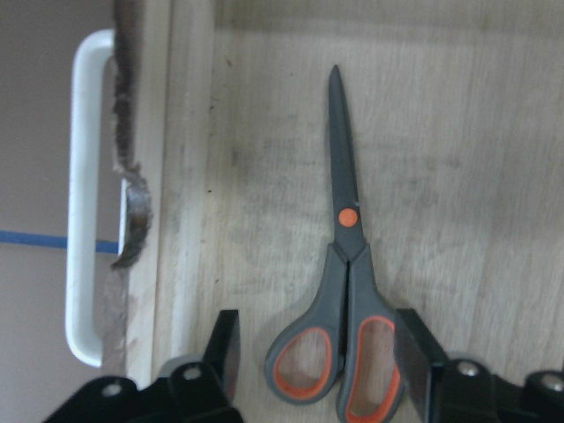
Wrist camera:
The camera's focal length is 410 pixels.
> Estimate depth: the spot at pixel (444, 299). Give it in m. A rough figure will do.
approx. 0.22 m
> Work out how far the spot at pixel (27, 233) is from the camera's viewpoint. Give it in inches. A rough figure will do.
approx. 13 in
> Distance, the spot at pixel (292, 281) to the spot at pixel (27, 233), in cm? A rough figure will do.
approx. 25 cm
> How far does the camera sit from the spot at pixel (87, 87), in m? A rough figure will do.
approx. 0.19 m
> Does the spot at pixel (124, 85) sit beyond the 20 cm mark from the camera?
no
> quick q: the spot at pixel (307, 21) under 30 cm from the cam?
yes
